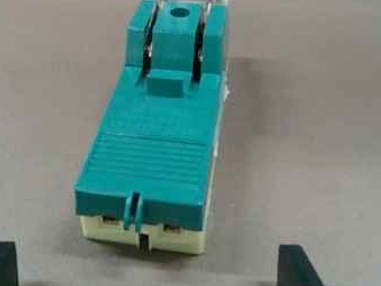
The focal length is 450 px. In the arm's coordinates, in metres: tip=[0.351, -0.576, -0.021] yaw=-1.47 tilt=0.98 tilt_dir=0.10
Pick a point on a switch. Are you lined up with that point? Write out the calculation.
Switch: at (153, 133)
Where the gripper would land if lowered vertically: (146, 270)
Gap right in the image: about 0.003 m
Gap up in the image: about 0.031 m
Image right, in the arm's axes = (cos(yaw), sin(yaw)) = (cos(-1.47), sin(-1.47)) = (0.101, -0.995)
Image up, in the arm's axes = (-sin(yaw), cos(yaw)) = (0.995, 0.101)
Move = gap right * image right + gap up * image up = 0.003 * (0.101, -0.995) + 0.031 * (0.995, 0.101) = (0.031, 0.000) m
Goal = tip + move = (0.351, -0.576) + (0.031, 0.000) = (0.382, -0.576) m
Length of the move = sqrt(0.031^2 + 0.000^2) = 0.031 m
Lined up (within 0.02 m)? 0.031 >= 0.02, so no
